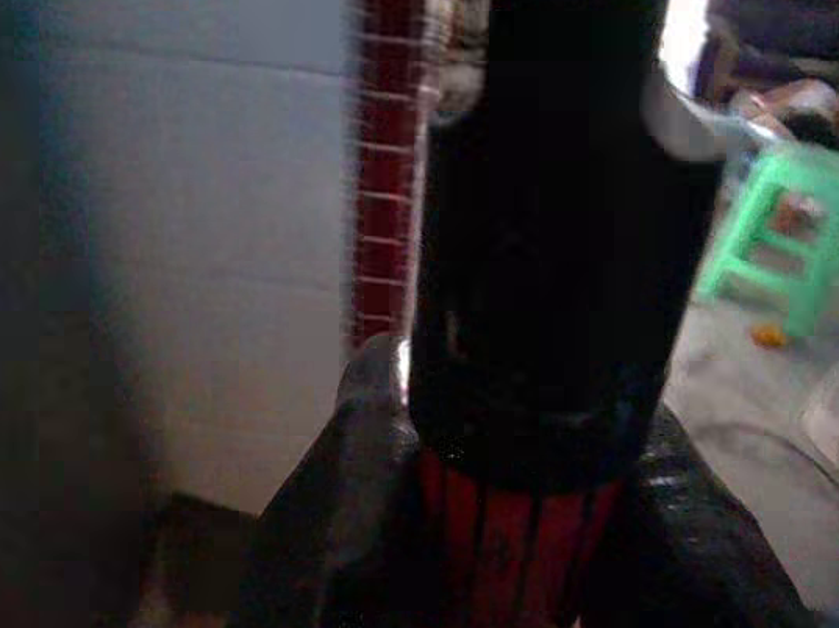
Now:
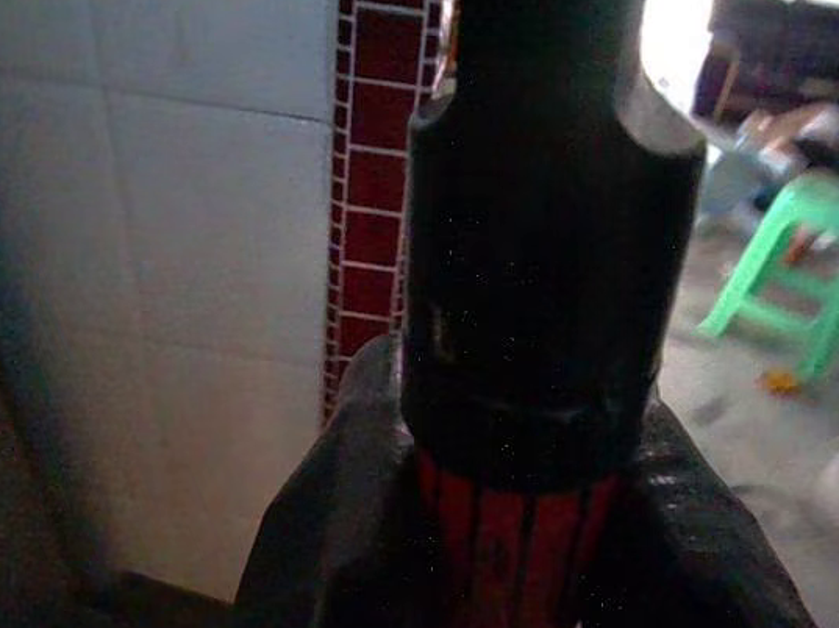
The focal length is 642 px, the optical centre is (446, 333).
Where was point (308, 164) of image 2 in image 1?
[332, 111]
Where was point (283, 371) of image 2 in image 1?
[312, 295]
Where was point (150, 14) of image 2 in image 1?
out of view
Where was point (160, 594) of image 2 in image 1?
[205, 513]
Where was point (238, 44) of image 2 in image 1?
[275, 12]
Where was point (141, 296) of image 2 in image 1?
[193, 232]
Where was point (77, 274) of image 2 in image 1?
[139, 215]
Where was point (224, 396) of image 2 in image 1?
[262, 321]
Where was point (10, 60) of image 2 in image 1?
[91, 33]
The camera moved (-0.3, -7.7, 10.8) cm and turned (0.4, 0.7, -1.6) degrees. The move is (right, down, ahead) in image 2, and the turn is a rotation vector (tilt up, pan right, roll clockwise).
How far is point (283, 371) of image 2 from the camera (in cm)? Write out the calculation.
Match in image 1: (312, 295)
Lens distortion: small
Corrected for the turn = (312, 295) rotated by (-0.4, -0.7, 1.6) degrees = (305, 296)
Shift in y = 296 - 371 = -75 px
Pixels from centre = 296 - 333 = -37 px
Depth = (focal length · move down - pixels from centre · move ahead) / shift = (642 · (-7.7) - (-37) · 10.8) / (-75) = (-4943.4 - (-399.6)) / (-75) = -4543.8 / (-75) = 60.6 cm
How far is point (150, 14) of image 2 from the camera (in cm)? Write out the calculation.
Match in image 1: out of view, so can't triangulate
Estimated depth ≈ 42.7 cm
